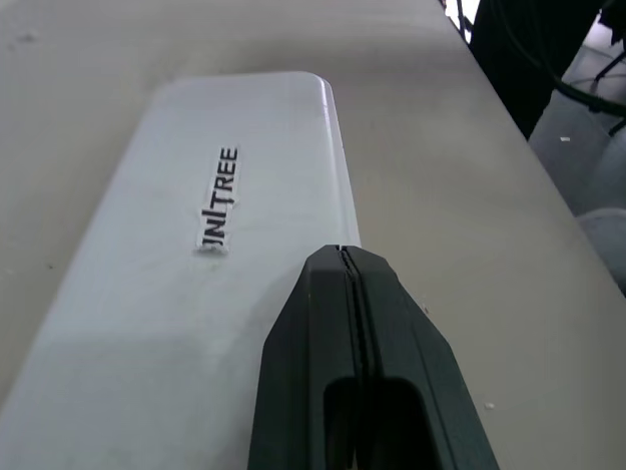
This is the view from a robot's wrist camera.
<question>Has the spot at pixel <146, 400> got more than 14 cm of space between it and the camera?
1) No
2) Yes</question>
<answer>1) No</answer>
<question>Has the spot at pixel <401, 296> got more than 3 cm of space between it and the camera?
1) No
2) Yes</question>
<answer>2) Yes</answer>
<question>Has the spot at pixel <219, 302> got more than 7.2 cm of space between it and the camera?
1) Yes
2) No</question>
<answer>1) Yes</answer>
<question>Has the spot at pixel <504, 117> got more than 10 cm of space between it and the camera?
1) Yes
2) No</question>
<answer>1) Yes</answer>
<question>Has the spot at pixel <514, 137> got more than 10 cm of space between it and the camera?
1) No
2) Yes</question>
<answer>2) Yes</answer>
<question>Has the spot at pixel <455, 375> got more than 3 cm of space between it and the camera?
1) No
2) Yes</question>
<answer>2) Yes</answer>
